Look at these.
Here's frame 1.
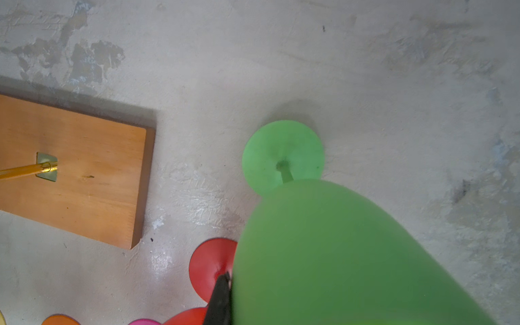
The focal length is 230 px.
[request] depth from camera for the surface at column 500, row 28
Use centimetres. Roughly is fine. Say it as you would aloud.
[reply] Twenty-one centimetres.
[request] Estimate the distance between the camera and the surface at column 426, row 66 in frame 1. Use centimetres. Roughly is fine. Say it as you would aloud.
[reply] Twenty-two centimetres.
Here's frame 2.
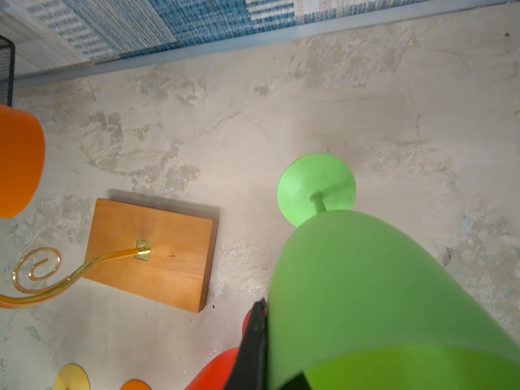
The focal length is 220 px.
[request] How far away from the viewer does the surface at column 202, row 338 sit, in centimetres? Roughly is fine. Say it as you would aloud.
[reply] Thirty-two centimetres.
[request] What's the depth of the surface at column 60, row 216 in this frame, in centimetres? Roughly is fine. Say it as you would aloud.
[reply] Forty-one centimetres.
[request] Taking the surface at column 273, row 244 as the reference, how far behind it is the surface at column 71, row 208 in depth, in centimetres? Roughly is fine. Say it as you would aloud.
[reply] Eleven centimetres.
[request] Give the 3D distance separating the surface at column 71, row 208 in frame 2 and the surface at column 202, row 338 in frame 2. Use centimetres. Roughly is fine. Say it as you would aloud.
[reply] Thirty-two centimetres.
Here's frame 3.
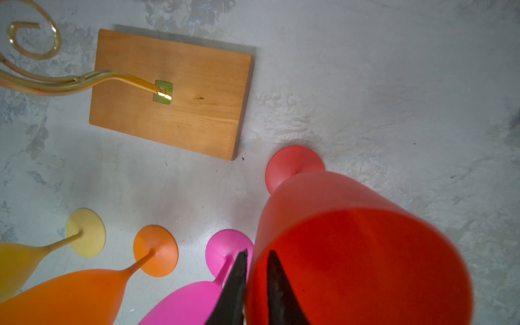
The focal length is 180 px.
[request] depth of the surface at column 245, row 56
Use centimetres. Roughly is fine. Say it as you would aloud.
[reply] Twenty-one centimetres.
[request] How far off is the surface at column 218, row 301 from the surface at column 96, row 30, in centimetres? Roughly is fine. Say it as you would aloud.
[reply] Thirty-eight centimetres.
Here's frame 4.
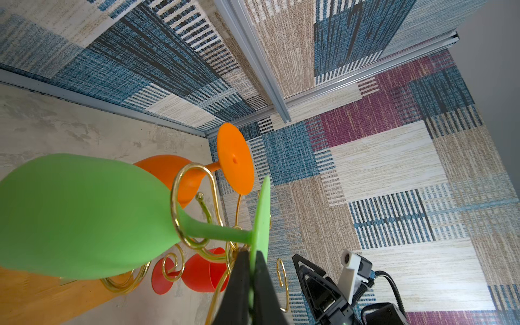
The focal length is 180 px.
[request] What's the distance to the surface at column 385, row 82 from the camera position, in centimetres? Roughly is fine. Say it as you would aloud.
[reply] Sixty-six centimetres.
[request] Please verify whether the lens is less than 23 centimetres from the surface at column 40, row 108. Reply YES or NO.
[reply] NO.
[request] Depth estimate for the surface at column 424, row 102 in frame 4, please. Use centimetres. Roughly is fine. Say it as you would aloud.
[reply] Sixty-one centimetres.
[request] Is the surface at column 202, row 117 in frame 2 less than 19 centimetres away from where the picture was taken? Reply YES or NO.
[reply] NO.
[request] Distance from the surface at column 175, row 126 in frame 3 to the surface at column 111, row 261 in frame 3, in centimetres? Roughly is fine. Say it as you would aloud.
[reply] Twenty-four centimetres.
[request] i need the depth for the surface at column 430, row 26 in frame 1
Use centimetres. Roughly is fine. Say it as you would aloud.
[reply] Twenty-one centimetres.
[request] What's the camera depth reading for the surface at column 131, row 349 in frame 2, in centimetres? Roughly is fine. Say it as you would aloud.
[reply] Thirty-five centimetres.
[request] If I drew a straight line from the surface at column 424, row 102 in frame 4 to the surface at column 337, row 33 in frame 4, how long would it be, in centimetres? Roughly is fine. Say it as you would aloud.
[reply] Forty-three centimetres.
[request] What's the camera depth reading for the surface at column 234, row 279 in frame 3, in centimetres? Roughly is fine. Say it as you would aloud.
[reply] Seven centimetres.
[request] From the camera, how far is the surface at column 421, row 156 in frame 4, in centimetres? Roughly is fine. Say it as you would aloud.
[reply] Sixty-one centimetres.
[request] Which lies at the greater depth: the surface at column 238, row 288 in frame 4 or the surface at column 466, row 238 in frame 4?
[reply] The surface at column 466, row 238 in frame 4.
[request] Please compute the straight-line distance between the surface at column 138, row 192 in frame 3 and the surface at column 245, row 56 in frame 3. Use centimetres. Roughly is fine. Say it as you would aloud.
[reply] Twenty-four centimetres.
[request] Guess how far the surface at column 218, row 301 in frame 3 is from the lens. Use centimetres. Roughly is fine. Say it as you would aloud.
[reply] Six centimetres.
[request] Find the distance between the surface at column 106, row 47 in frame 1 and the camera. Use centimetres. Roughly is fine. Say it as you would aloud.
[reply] Twenty-two centimetres.
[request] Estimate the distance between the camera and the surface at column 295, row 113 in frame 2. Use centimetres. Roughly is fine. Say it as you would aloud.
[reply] Thirty-one centimetres.
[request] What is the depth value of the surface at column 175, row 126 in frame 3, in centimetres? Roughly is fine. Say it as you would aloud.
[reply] Twenty-four centimetres.
